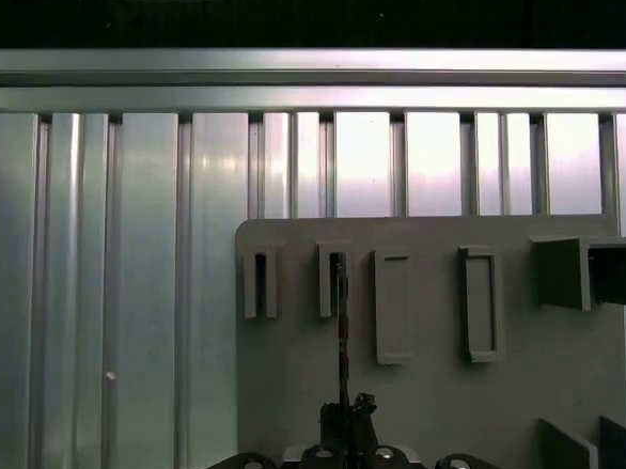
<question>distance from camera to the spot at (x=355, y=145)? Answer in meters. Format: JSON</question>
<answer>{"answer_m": 0.235}</answer>
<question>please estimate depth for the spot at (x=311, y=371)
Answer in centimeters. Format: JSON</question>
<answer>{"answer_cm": 22.3}</answer>
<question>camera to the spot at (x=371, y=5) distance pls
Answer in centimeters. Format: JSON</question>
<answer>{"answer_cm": 107.4}</answer>
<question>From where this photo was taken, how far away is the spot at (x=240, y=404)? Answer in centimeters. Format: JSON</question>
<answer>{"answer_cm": 22.3}</answer>
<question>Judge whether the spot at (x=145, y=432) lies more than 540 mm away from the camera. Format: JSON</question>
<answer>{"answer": false}</answer>
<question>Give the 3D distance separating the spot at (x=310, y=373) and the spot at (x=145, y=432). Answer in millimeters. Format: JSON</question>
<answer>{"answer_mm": 95}</answer>
